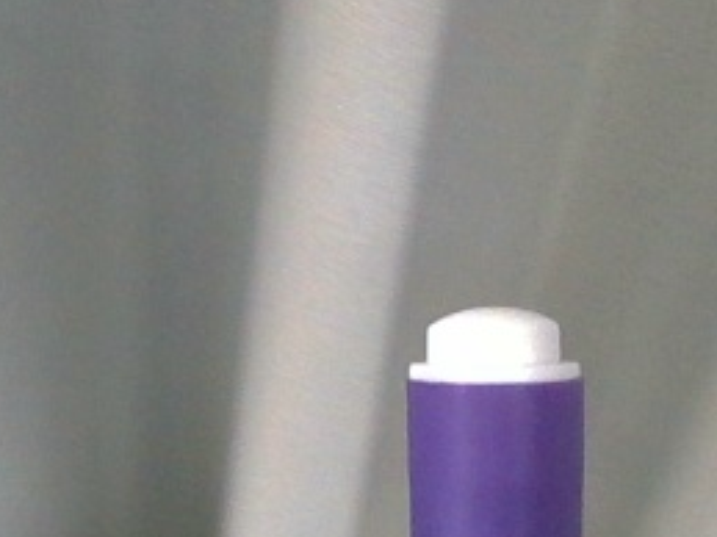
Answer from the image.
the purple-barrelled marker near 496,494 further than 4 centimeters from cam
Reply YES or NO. YES
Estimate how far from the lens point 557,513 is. Close to 8.7 centimeters.
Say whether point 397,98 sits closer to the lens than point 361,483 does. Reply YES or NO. YES
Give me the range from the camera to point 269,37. Looks like 30.5 centimeters.
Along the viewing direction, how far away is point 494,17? 27.8 centimeters or so.
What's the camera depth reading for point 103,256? 34.9 centimeters, roughly.
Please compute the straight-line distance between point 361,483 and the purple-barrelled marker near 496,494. It comes to 27.3 centimeters.
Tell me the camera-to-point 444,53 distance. Point 444,53 sits about 27.6 centimeters away.
